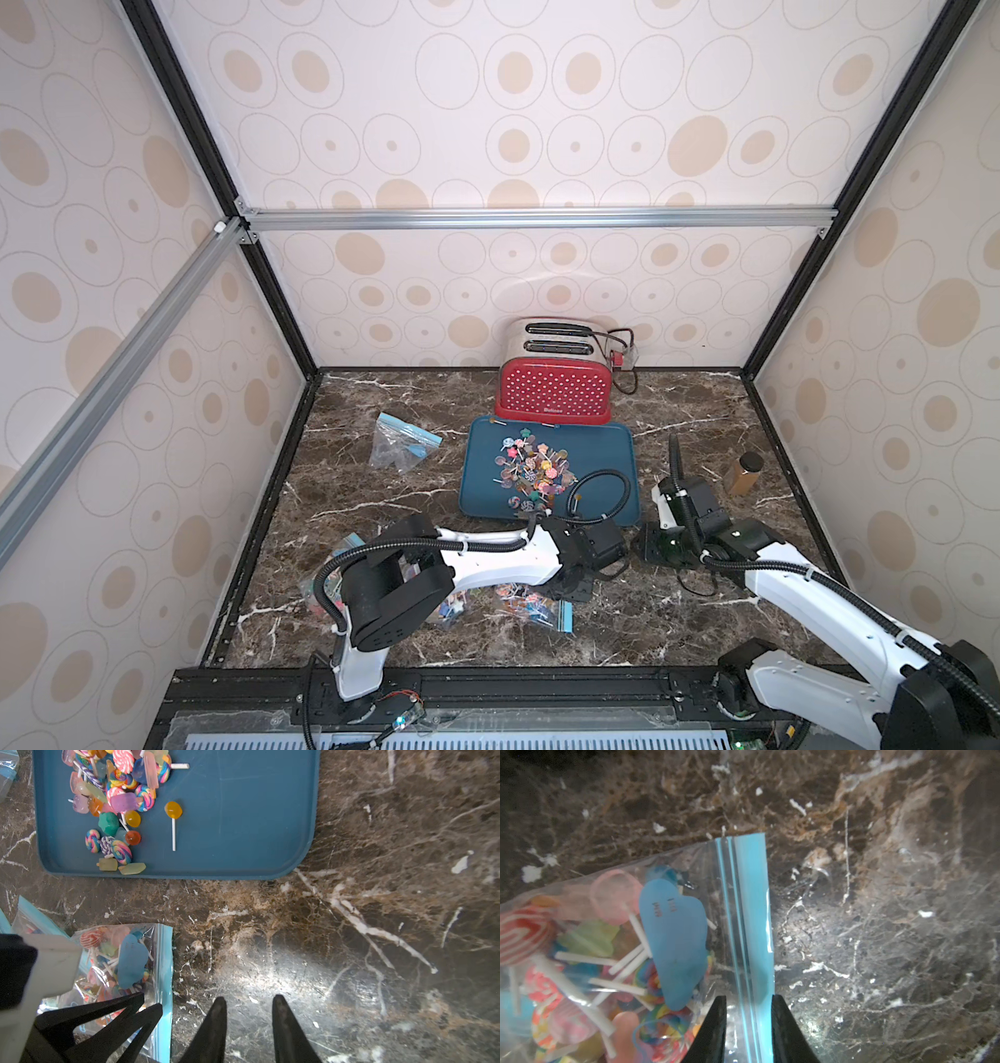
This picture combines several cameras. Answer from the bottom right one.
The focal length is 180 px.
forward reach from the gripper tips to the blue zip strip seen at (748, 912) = 23 mm
